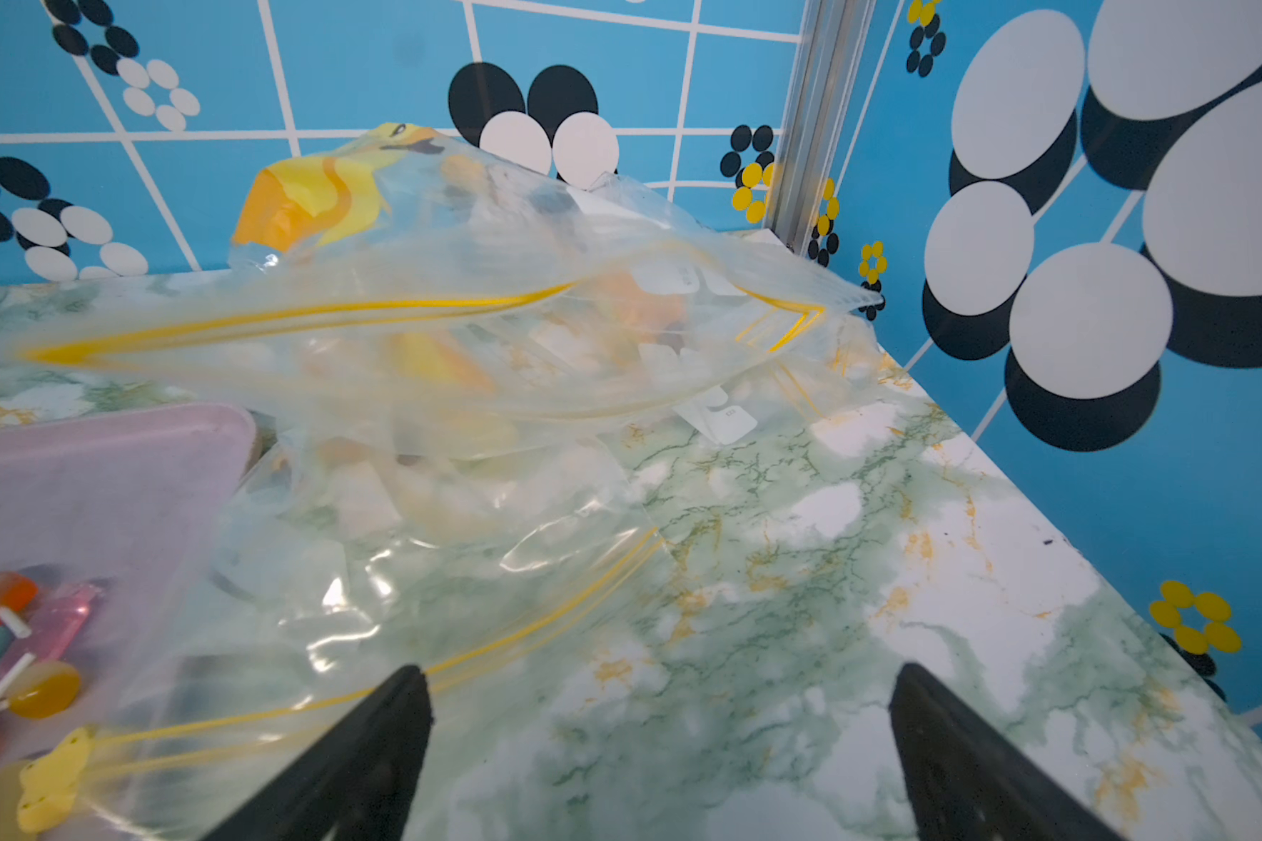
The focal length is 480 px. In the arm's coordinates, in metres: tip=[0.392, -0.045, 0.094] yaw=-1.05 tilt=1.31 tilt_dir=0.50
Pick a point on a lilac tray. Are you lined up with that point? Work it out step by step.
Lilac tray: at (89, 497)
Going straight down, the gripper lands at: (630, 800)
Offset right in the picture ~ -0.233 m
Offset up in the picture ~ 0.091 m
Picture right, in the arm's axes = (cos(yaw), sin(yaw)) = (cos(-1.05), sin(-1.05)) = (0.498, -0.867)
Picture up, in the arm's axes = (-sin(yaw), cos(yaw)) = (0.867, 0.498)
Move = offset right * picture right + offset up * picture up = -0.233 * (0.498, -0.867) + 0.091 * (0.867, 0.498) = (-0.037, 0.247) m
New position = tip + move = (0.392, -0.045) + (-0.037, 0.247) = (0.355, 0.202) m
Distance to move = sqrt((-0.037)**2 + 0.247**2) = 0.250 m
Lined up (within 0.02 m)? 0.250 >= 0.02, so no
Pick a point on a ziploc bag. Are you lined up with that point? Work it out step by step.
Ziploc bag: at (480, 578)
Going straight down, the gripper lands at: (630, 800)
Offset right in the picture ~ -0.063 m
Offset up in the picture ~ 0.066 m
Picture right, in the arm's axes = (cos(yaw), sin(yaw)) = (cos(-1.05), sin(-1.05)) = (0.498, -0.867)
Picture up, in the arm's axes = (-sin(yaw), cos(yaw)) = (0.867, 0.498)
Move = offset right * picture right + offset up * picture up = -0.063 * (0.498, -0.867) + 0.066 * (0.867, 0.498) = (0.026, 0.087) m
New position = tip + move = (0.392, -0.045) + (0.026, 0.087) = (0.418, 0.042) m
Distance to move = sqrt(0.026**2 + 0.087**2) = 0.091 m
Lined up (within 0.02 m)? 0.091 >= 0.02, so no
